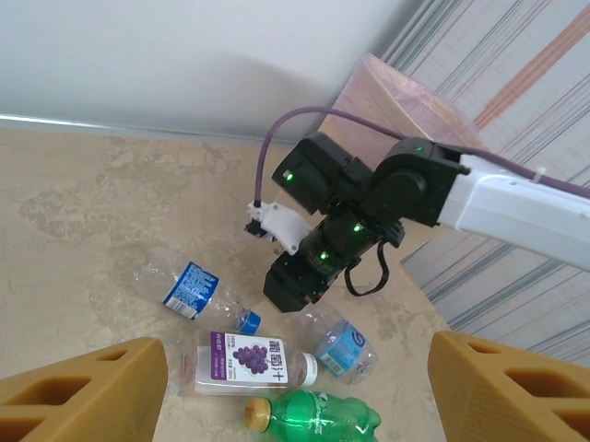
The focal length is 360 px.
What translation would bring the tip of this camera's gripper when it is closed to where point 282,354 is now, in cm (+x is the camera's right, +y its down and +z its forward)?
(-1.1, 12.5, 32.8)

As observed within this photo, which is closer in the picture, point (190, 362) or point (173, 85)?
point (190, 362)

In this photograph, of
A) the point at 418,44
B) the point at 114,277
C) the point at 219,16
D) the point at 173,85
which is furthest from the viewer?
the point at 418,44

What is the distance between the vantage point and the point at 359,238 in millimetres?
353

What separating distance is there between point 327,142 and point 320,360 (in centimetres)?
27.8

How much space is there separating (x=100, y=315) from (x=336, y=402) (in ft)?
0.90

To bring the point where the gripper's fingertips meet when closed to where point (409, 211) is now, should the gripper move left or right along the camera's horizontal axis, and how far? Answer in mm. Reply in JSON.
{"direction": "right", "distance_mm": 102}

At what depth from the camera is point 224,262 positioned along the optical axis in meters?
0.53

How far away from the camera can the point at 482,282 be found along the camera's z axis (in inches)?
29.75

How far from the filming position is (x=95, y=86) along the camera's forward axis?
0.60m

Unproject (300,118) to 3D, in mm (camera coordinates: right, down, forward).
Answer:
(23, -263, 942)

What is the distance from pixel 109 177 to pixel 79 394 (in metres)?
0.51

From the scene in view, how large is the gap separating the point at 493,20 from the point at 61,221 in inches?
32.72

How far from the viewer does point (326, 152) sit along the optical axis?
1.130ft

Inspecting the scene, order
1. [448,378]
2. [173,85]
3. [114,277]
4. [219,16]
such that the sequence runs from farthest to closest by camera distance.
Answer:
[173,85]
[219,16]
[114,277]
[448,378]

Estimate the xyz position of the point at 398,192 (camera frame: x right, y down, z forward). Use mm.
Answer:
(91, -22, 303)

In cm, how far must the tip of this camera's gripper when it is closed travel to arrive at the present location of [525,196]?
26.3

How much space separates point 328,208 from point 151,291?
0.748 ft

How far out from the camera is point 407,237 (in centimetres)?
54.6

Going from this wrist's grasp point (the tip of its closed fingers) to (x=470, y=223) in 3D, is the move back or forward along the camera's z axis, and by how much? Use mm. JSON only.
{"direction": "forward", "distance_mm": 207}

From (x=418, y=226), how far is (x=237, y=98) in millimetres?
484

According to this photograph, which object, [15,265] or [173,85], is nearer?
[15,265]

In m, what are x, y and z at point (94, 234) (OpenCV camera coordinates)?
(-0.243, 0.019, 0.442)

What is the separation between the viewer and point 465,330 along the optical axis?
2.583ft

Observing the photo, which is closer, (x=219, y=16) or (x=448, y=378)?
(x=448, y=378)

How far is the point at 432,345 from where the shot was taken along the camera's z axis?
0.09 m

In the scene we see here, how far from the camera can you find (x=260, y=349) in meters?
0.41
